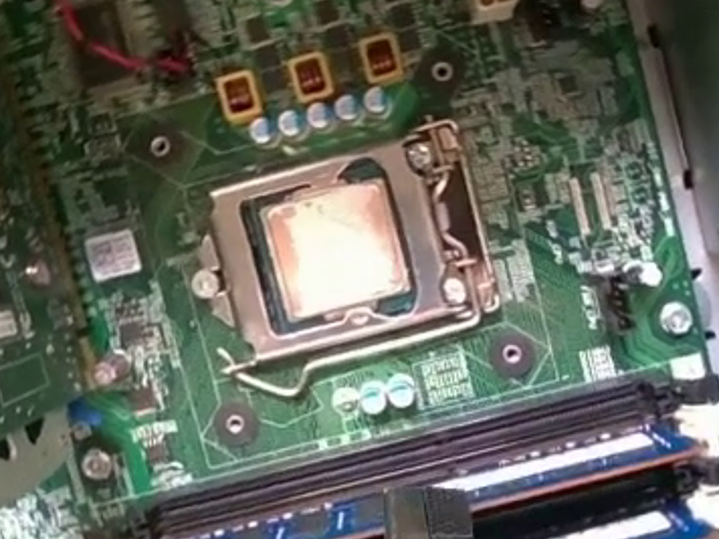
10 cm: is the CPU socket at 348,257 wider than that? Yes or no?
no
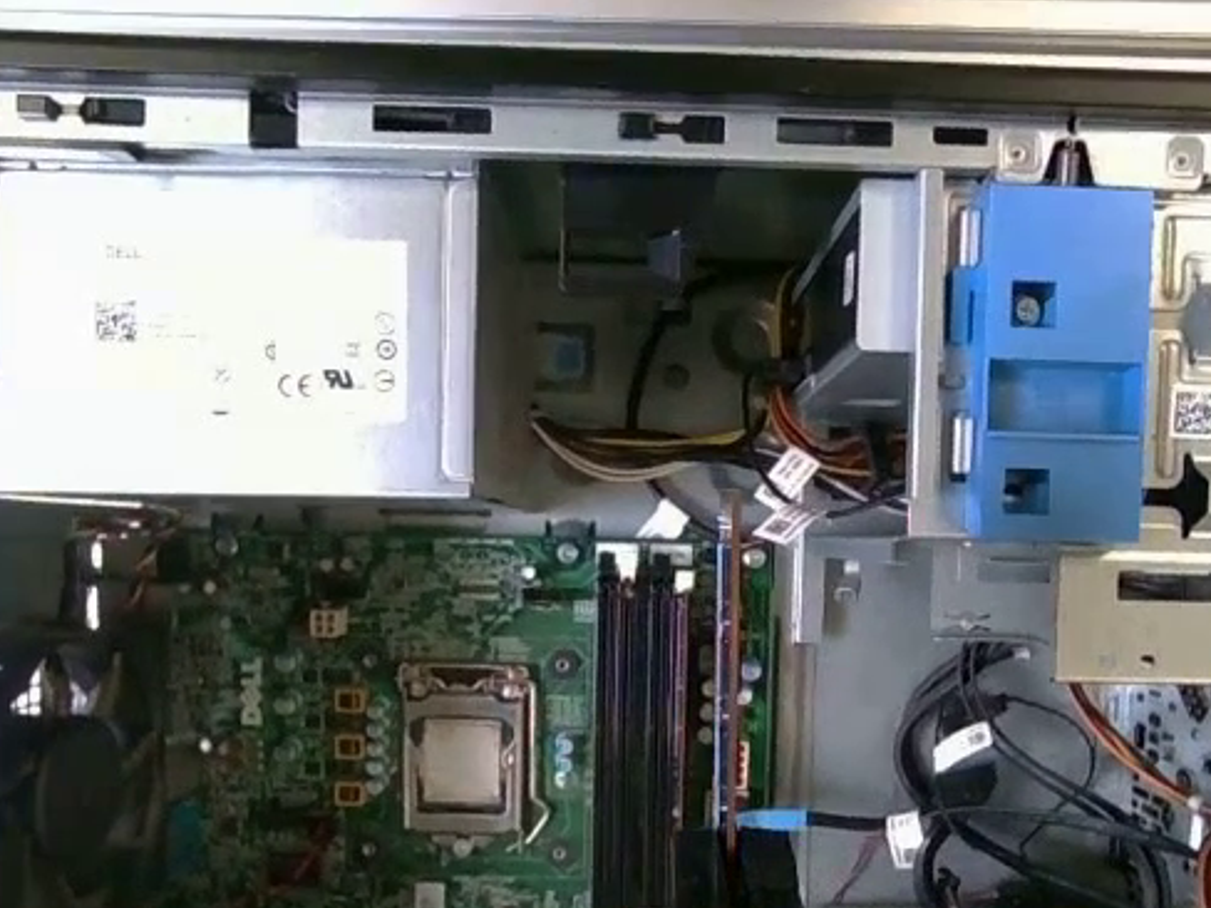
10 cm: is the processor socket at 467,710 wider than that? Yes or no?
no
